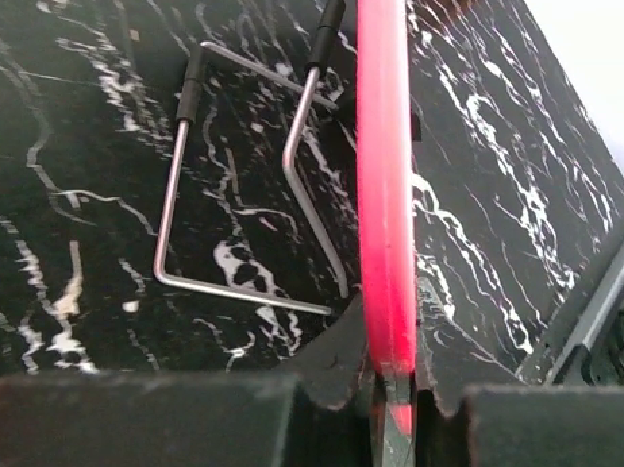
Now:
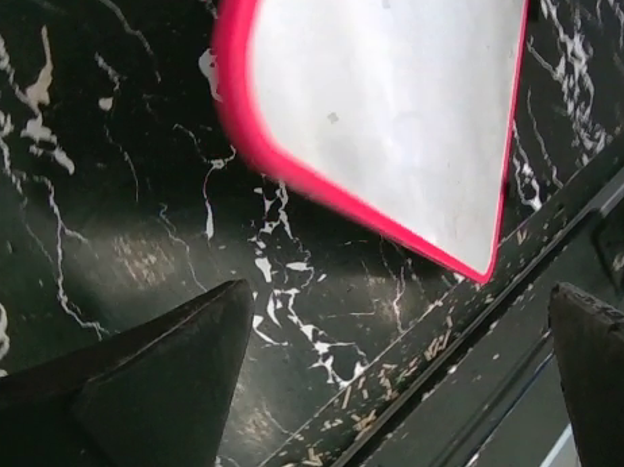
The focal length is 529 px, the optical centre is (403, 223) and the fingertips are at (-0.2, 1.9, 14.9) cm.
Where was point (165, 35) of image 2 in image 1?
[183, 233]
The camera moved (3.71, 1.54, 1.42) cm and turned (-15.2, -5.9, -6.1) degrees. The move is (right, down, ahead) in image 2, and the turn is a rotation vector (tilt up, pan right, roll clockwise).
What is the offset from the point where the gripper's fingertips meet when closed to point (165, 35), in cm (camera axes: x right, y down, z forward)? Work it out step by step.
In image 1: (183, 233)
Lens distortion: small
Corrected for the turn = (183, 233) rotated by (15.2, 5.9, 6.1) degrees = (246, 71)
Disparity in x = 246 − 165 = 81 px
Pixels from centre = 246 − 403 = -157 px
Depth = (focal length × move right − pixels from centre × move ahead) / disparity = (529 × 3.71 − (-157) × 1.42) / 81 = (1962.59 − (-222.94)) / 81 = 2185.53 / 81 = 27.0 cm
Right of the camera ≈ -12.2 cm
Down from the camera ≈ -9.7 cm
From the fingertips = (right, down, depth) − fingertips = (-12.2, -9.7, 27.0) − (-0.2, 1.9, 14.9) = (-12.0, -11.6, 12.1) cm
Between the fingers? no
